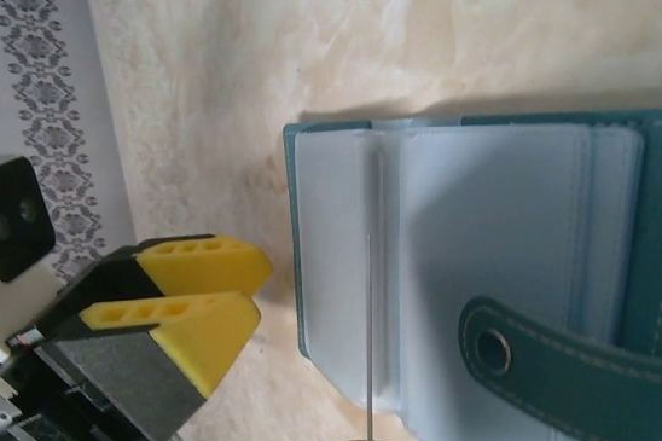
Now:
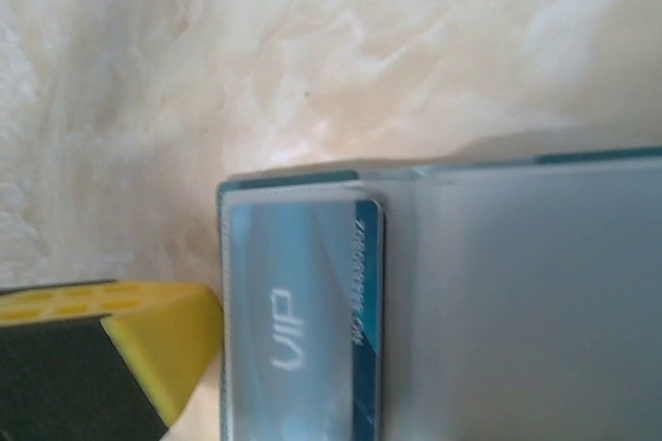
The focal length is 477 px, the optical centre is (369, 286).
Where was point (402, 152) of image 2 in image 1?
[341, 101]
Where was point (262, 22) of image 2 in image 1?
[274, 25]
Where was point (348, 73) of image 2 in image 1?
[314, 53]
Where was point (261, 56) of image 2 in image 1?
[275, 47]
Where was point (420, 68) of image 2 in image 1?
[343, 46]
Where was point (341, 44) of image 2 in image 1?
[309, 35]
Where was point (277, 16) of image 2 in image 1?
[280, 20]
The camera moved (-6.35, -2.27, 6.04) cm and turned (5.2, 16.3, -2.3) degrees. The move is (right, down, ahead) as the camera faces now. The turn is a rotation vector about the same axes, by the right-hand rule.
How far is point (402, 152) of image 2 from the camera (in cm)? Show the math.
In image 1: (341, 101)
Lens distortion: small
Without the rotation = (341, 101) rotated by (-5.2, -16.3, 2.3) degrees = (209, 137)
Parallax in x = 209 - 402 = -193 px
Pixels from centre = 209 - 369 = -160 px
Depth = (focal length * move right - pixels from centre * move ahead) / parallax = (477 * (-6.35) - (-160) * 6.04) / (-193) = (-3028.95 - (-966.4)) / (-193) = -2062.55 / (-193) = 10.7 cm
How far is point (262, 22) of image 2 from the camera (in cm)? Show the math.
In image 1: (274, 25)
Lens distortion: small
Without the rotation = (274, 25) rotated by (-5.2, -16.3, 2.3) degrees = (139, 50)
Parallax in x = 139 - 262 = -123 px
Pixels from centre = 139 - 369 = -230 px
Depth = (focal length * move right - pixels from centre * move ahead) / parallax = (477 * (-6.35) - (-230) * 6.04) / (-123) = (-3028.95 - (-1389.2)) / (-123) = -1639.75 / (-123) = 13.3 cm
